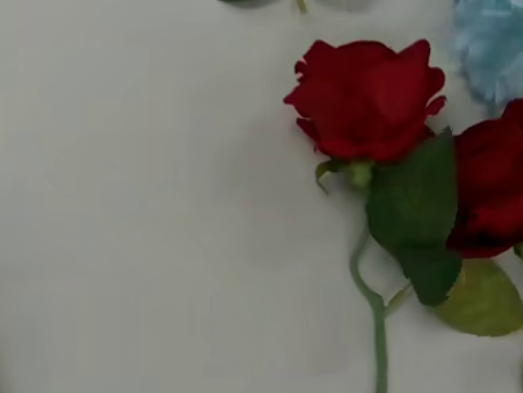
What size is the rose at <366, 98> along its longest edge, in cm? Answer in JSON.
=> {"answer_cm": 8.4}
is the rose at <366, 98> thinner than 8 cm across
Answer in JSON.
=> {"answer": true}
Estimate how far from the lens the rose at <366, 98> is. In cm, please. Answer in JSON.
=> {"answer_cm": 25.1}
